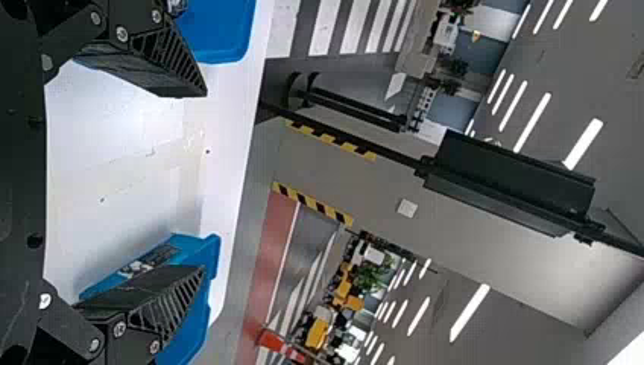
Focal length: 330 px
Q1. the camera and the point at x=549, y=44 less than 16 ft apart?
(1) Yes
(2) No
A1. 2

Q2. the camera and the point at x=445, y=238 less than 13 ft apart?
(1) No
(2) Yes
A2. 2

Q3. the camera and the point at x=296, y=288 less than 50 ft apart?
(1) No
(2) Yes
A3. 2

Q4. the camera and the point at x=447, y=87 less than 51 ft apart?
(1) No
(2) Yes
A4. 2

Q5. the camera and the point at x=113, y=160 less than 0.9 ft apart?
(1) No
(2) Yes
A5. 1

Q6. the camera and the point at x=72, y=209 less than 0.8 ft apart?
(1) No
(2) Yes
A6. 1

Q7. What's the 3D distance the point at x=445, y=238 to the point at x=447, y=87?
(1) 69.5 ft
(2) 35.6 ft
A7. 2

